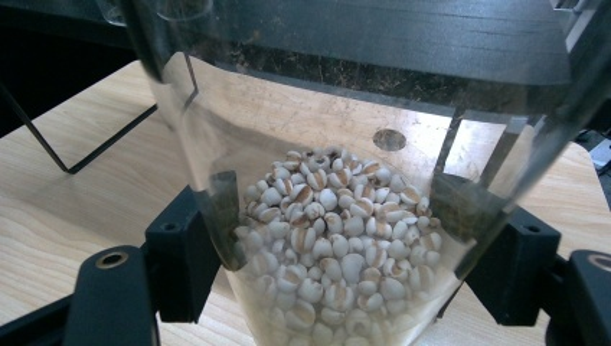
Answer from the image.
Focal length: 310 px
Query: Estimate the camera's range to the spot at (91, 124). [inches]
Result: 19.2 inches
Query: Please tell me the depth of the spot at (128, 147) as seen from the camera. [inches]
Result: 17.5 inches
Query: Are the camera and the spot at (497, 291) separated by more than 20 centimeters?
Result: no
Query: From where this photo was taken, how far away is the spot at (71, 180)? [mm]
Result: 402 millimeters
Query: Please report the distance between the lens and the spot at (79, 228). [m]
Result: 0.349 meters
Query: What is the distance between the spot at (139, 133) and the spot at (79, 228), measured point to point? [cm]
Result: 17.1 centimeters
